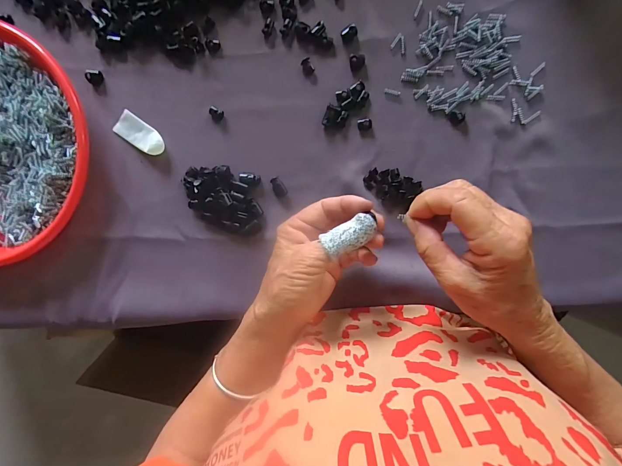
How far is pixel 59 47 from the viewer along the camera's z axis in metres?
0.322

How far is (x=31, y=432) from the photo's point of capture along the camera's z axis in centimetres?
133.1

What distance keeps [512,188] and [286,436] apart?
294 mm

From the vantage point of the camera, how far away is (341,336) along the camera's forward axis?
286 millimetres

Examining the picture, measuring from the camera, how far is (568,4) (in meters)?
0.286

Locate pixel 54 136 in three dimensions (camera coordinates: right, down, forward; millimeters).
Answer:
(-257, -97, 314)

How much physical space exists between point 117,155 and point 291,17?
224 millimetres

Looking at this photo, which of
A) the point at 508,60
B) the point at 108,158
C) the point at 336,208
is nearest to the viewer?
the point at 336,208

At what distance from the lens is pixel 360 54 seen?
0.984ft

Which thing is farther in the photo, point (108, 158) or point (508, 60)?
point (108, 158)

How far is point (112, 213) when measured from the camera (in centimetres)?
33.3

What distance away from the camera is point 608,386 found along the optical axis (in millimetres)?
231

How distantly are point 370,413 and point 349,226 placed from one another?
12.9 cm

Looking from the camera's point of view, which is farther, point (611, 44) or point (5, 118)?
point (5, 118)

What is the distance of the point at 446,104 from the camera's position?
30.0cm

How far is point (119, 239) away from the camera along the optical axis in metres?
0.335

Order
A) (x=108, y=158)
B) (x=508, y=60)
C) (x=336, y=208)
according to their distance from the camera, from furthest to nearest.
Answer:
(x=108, y=158)
(x=508, y=60)
(x=336, y=208)

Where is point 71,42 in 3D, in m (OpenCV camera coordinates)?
(-0.245, -0.195, 0.320)

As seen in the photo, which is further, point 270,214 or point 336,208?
point 270,214

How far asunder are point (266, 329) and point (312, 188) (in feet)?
0.478

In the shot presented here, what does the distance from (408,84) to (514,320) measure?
226 mm

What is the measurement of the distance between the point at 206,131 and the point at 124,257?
0.530 feet

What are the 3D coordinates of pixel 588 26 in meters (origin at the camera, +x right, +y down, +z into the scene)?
(0.253, -0.188, 0.286)
